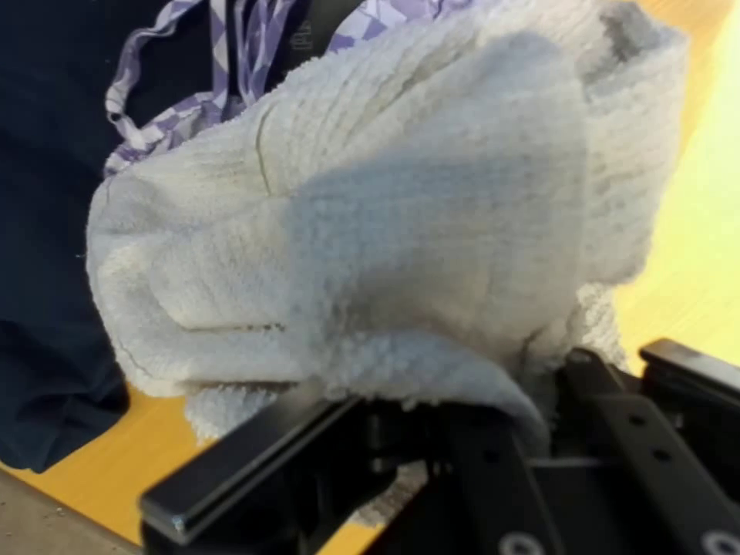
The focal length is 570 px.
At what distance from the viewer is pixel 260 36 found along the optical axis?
0.253 meters

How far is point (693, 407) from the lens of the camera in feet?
0.379

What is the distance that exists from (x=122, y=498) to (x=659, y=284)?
0.381m

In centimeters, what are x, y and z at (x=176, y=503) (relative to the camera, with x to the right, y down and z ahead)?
(-2.8, 3.3, 8.2)

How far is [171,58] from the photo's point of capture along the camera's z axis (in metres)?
0.262

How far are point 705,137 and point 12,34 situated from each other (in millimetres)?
371

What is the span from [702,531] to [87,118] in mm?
282

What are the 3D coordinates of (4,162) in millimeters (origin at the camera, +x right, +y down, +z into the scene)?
(-162, -51, 258)

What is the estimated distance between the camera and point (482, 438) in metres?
0.093

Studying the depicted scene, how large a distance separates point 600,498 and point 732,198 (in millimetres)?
351

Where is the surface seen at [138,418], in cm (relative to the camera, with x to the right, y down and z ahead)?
(-14.0, 8.6, 34.8)

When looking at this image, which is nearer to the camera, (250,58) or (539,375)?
(539,375)

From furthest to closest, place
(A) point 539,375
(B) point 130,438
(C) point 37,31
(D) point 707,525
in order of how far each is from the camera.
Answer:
(B) point 130,438 > (C) point 37,31 > (A) point 539,375 > (D) point 707,525

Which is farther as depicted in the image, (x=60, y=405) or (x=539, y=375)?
(x=60, y=405)

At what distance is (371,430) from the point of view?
11.5cm

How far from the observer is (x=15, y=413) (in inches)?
11.55

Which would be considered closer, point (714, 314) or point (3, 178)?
point (3, 178)

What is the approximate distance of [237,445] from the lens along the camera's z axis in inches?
3.82

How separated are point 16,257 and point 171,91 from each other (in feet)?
0.342

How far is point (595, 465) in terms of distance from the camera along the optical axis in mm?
93

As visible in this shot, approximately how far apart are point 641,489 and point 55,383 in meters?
0.295

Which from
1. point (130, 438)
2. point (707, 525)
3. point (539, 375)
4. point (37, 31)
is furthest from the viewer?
point (130, 438)

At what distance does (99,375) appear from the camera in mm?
305
